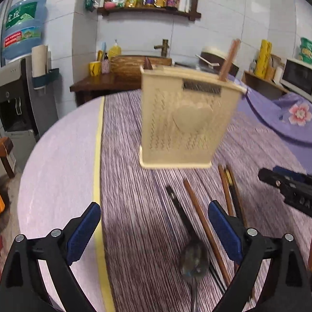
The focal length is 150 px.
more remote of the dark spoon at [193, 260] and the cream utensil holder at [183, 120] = cream utensil holder
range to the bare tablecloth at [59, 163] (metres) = 0.233
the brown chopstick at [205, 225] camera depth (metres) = 0.174
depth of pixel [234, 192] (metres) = 0.220
